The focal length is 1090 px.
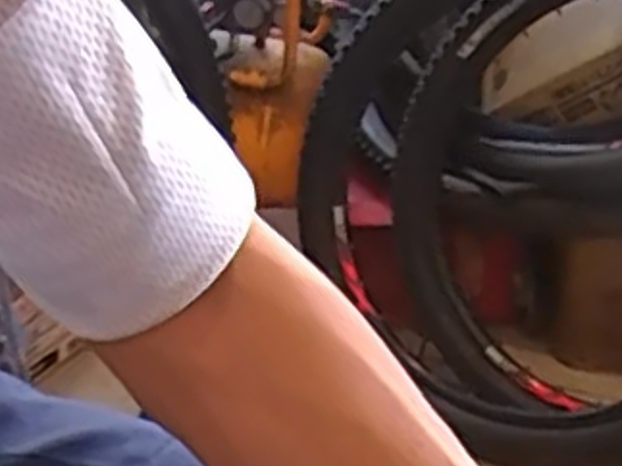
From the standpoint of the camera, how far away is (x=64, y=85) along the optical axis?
1.130ft

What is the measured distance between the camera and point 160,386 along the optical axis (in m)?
0.418

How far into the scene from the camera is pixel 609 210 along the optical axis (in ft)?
4.635

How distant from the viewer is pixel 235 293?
1.344 feet

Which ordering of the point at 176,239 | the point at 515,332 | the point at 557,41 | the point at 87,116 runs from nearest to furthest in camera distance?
1. the point at 87,116
2. the point at 176,239
3. the point at 557,41
4. the point at 515,332

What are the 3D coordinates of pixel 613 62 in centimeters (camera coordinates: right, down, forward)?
(39.4, -22.2, 139.1)

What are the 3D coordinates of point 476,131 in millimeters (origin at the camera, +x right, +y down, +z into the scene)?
(226, -138, 1471)

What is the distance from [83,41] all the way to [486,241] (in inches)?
47.39

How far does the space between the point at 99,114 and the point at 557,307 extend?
4.063 feet

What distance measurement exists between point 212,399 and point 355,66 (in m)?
1.151

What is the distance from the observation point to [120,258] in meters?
0.381

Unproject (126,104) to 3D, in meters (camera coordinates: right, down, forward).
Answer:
(-0.060, -0.042, 0.358)

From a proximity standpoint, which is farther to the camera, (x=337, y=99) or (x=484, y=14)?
(x=337, y=99)

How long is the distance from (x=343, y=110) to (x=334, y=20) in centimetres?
20.9

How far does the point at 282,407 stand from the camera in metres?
0.408

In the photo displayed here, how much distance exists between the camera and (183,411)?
1.376 feet

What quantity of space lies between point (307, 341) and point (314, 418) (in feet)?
0.094

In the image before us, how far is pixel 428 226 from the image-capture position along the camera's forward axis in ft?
4.877

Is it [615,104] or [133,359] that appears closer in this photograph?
[133,359]

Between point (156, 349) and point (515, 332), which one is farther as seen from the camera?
point (515, 332)

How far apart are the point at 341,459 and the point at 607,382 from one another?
1198mm

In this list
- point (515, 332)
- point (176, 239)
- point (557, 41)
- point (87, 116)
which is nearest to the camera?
point (87, 116)

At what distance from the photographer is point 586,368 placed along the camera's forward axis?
1521 mm
